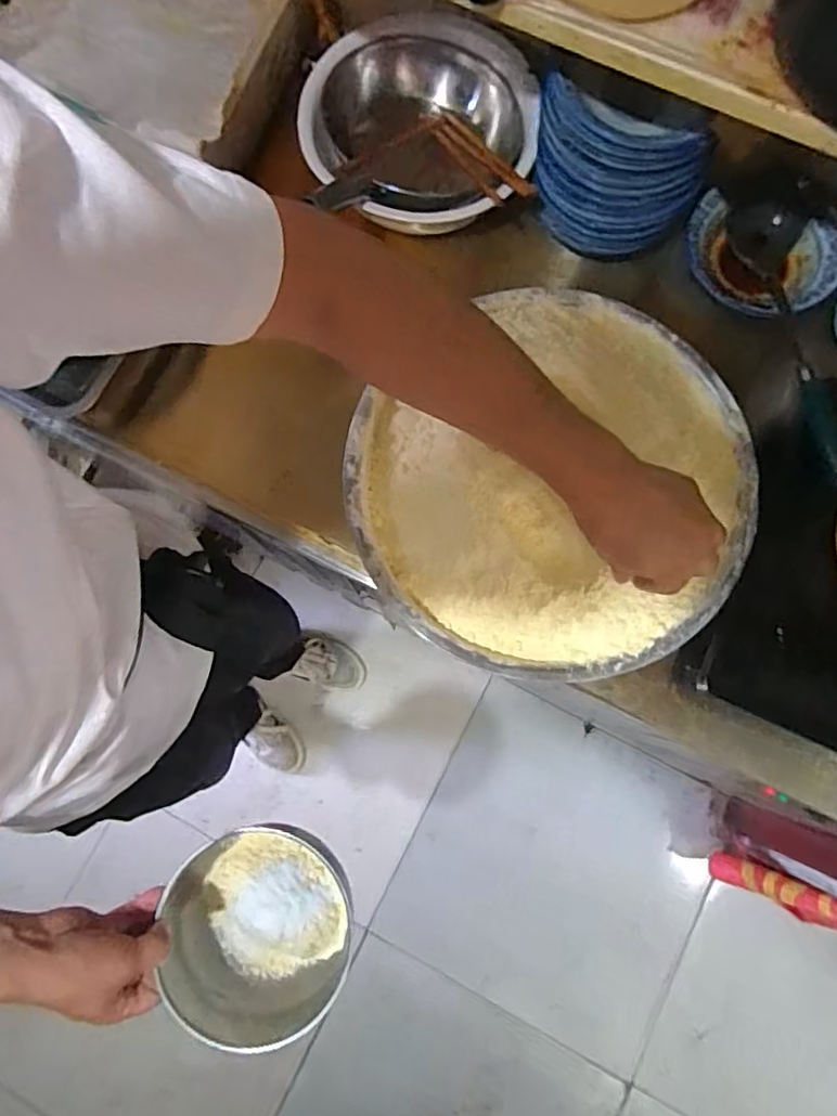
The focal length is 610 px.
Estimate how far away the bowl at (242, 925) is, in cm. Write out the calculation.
Opposite edges: (254, 824), (254, 1054)
Real size: about 20.2 cm
Size in the image = 1054 - 824 = 230 px
Depth = focal length * real size / size in the image = 610 * 20.2 / 230 = 53.6 cm
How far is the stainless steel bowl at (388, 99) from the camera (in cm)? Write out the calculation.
Opposite edges: (296, 122), (539, 122)
Real size: about 27.3 cm
Size in the image = 539 - 296 = 243 px
Depth = focal length * real size / size in the image = 610 * 27.3 / 243 = 68.5 cm
